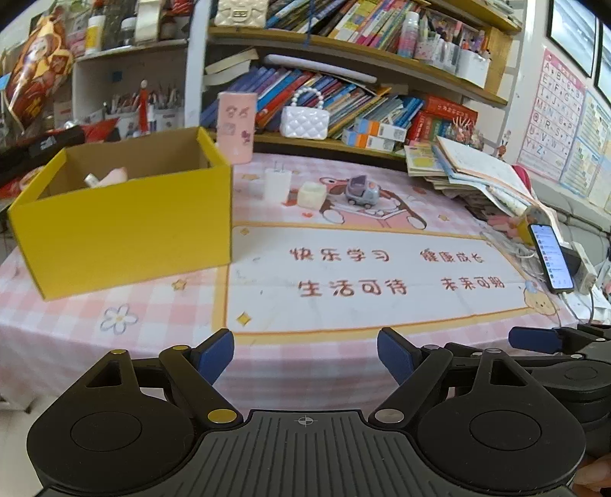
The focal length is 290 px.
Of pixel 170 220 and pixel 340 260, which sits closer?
pixel 170 220

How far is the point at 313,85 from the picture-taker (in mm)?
678

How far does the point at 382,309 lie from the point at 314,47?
700mm

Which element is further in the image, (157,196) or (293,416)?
(157,196)

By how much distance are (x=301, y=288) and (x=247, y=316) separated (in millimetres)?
73

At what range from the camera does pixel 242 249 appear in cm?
35.3

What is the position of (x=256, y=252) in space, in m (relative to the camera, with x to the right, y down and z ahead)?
(-0.064, -0.013, 0.351)

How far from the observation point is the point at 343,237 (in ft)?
1.358

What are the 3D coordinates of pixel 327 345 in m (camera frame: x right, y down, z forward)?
(0.018, 0.076, 0.257)

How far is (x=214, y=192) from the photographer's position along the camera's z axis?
25.9 centimetres

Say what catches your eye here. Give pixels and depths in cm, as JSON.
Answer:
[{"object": "yellow box", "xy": [126, 226], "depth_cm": 22.9}]

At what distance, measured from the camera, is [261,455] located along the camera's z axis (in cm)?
4.8

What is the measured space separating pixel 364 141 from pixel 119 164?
24.53 inches

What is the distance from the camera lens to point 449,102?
0.750m

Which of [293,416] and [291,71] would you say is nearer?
[293,416]

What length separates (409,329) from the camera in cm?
28.8

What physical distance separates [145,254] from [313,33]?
28.43 inches

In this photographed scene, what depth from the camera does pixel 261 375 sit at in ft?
0.792
